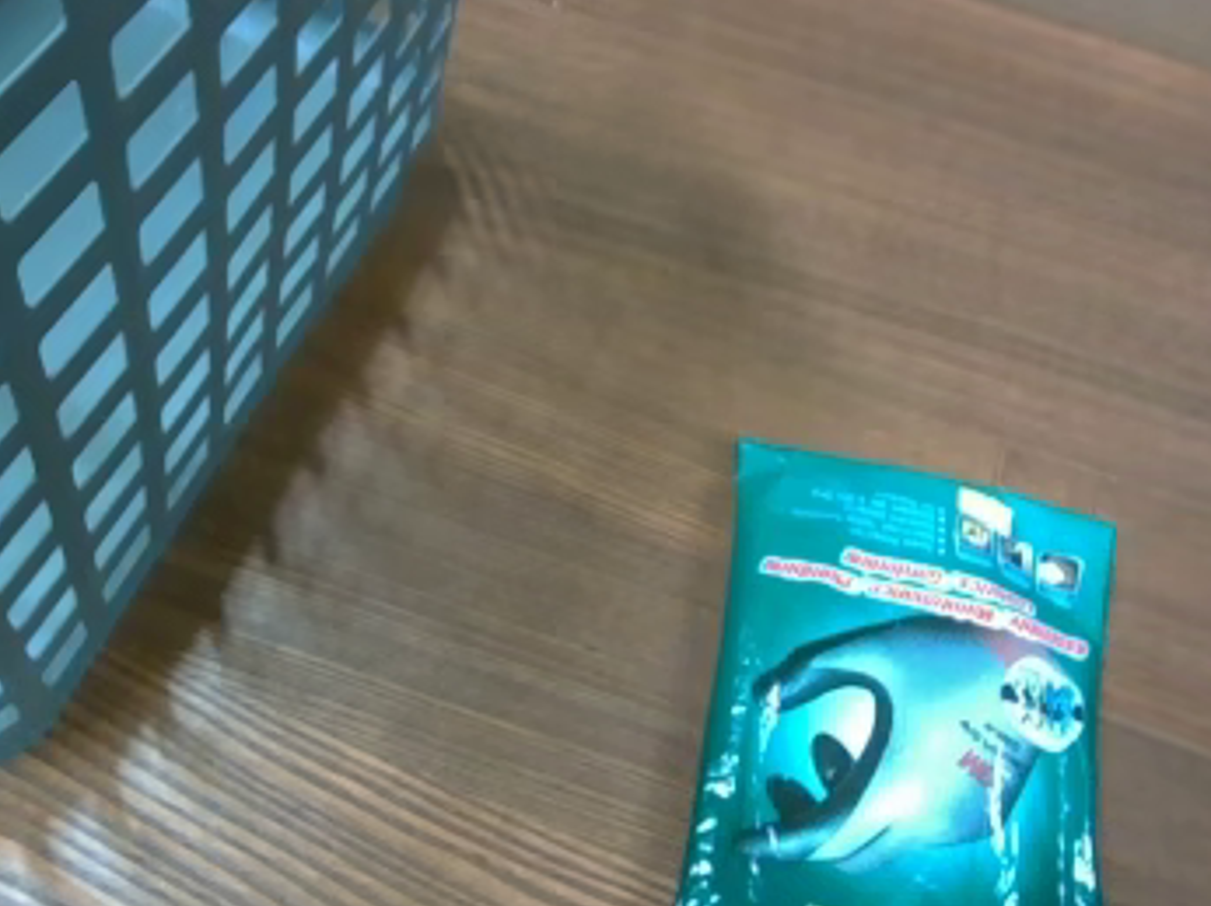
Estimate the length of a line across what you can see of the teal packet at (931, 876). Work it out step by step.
Actual size: about 12.9 cm
Edge pixels: (692, 838), (1100, 903)
Size in pixels = sqrt((1100 - 692)^2 + (903 - 838)^2) = 413 px
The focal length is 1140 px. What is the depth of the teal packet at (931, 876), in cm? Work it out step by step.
Distance = focal length * actual size / size in pixels = 1140 * 12.9 / 413 = 35.6 cm
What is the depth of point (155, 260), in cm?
25.9
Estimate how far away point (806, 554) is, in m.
0.40
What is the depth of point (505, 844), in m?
0.36
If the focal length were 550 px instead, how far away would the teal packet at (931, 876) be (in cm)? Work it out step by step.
Distance = focal length * actual size / size in pixels = 550 * 12.9 / 413 = 17.2 cm
